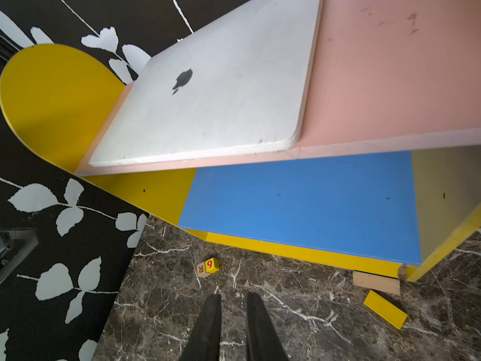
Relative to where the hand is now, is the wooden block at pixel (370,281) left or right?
right
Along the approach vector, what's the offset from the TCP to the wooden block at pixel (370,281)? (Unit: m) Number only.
0.22
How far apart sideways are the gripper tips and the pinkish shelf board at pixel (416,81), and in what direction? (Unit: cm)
right: 11
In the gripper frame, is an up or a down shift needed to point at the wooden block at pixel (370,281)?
down
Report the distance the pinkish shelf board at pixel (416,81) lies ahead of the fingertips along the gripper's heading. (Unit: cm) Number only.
7
